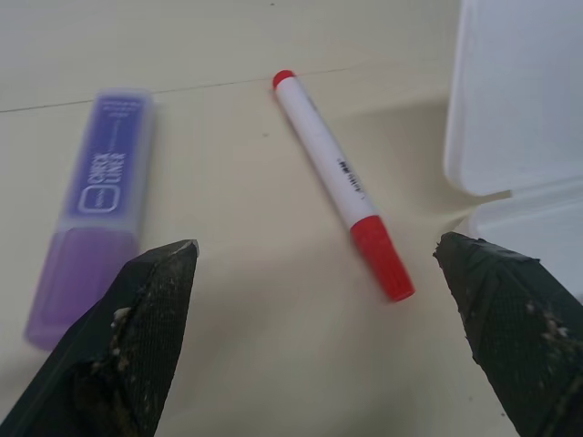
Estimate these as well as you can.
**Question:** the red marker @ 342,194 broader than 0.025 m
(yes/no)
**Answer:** no

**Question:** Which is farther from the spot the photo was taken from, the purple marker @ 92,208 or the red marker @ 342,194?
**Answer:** red marker

